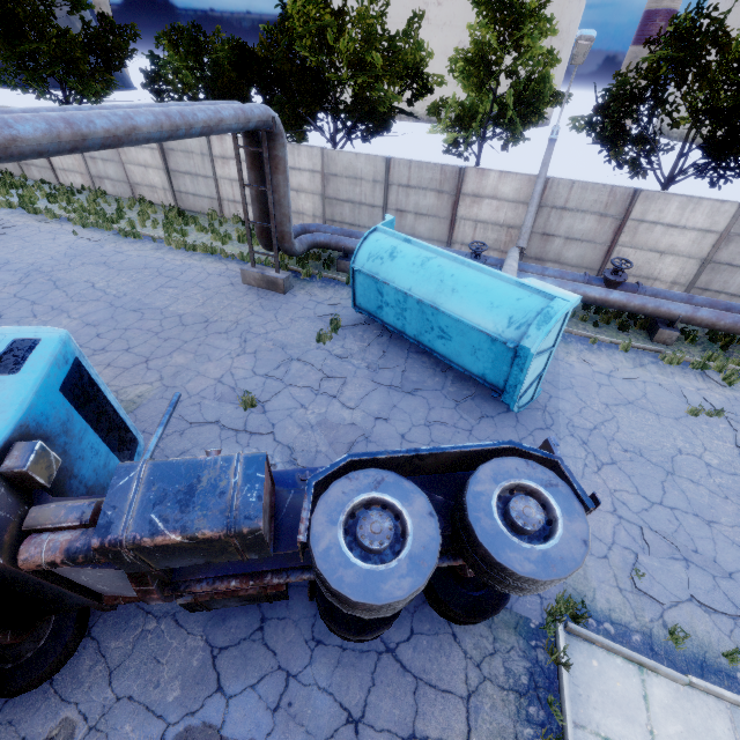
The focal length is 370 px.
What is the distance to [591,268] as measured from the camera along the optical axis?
14.0 meters

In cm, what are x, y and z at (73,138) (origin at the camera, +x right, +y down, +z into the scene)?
(-477, -373, 595)

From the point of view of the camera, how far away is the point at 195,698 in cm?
456

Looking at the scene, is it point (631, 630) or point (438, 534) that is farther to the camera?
point (631, 630)

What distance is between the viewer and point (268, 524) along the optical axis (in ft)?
12.8

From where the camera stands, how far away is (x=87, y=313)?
1121 cm

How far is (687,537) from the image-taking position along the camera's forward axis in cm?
663

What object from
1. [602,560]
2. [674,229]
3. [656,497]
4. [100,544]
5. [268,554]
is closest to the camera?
[100,544]

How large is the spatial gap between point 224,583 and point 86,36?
98.7ft

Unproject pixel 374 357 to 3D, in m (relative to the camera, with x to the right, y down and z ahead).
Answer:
(0.11, -0.34, 10.23)

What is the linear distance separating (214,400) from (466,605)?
6597 millimetres

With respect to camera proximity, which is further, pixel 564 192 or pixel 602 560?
pixel 564 192

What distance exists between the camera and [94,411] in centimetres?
638

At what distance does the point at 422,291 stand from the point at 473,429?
3.45 m

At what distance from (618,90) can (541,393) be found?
477 inches

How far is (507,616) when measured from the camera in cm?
546

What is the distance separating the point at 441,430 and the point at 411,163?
10.9 metres

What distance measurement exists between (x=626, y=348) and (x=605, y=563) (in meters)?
7.43

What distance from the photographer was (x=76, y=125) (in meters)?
5.97

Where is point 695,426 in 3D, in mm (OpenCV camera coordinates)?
(7828, 1349, 8898)

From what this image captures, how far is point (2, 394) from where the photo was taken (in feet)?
13.4

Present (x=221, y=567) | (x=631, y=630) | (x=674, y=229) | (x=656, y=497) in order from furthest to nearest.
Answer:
1. (x=674, y=229)
2. (x=656, y=497)
3. (x=631, y=630)
4. (x=221, y=567)

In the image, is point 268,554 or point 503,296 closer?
point 268,554
